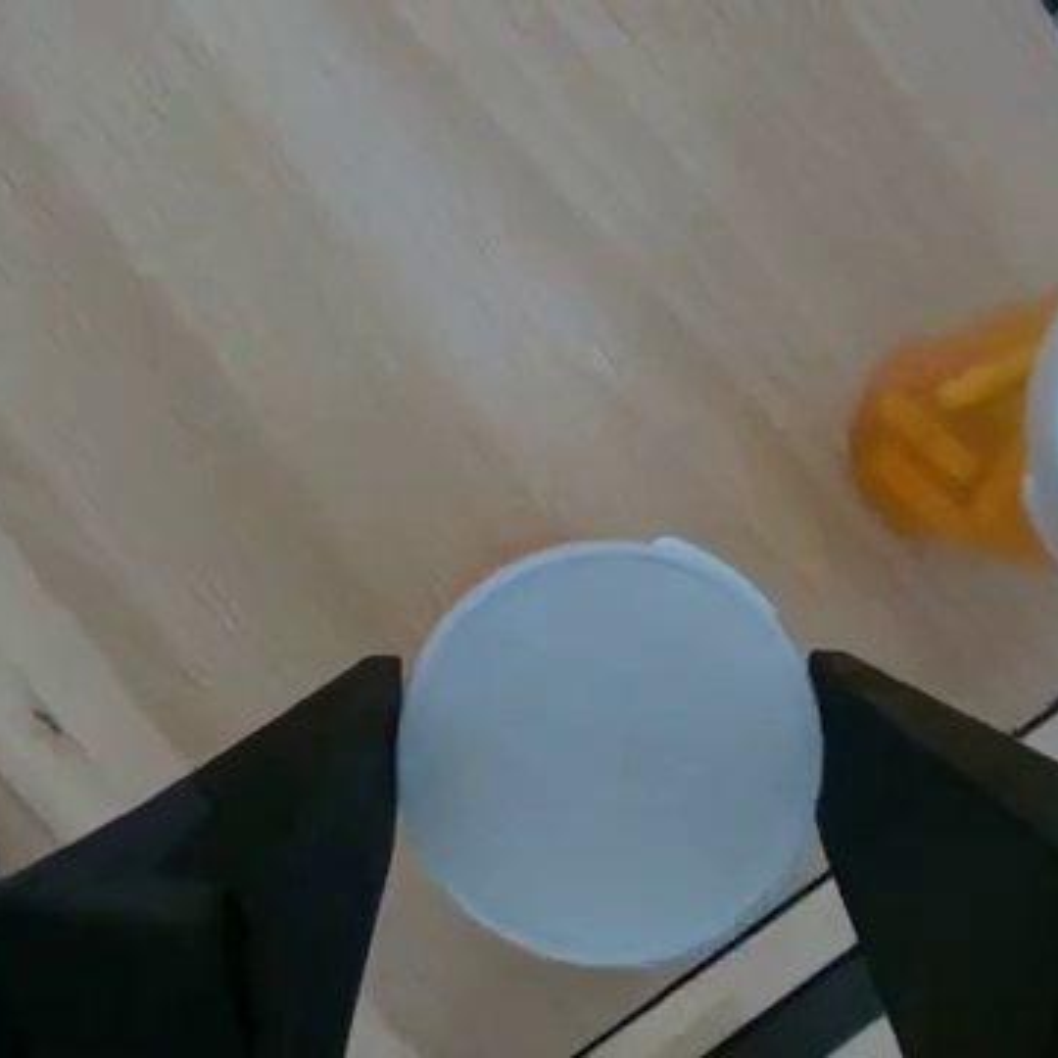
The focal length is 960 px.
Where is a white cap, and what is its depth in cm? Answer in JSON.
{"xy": [606, 753], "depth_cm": 9.2}
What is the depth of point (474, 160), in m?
0.30
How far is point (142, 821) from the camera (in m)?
0.07
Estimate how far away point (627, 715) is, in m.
0.09
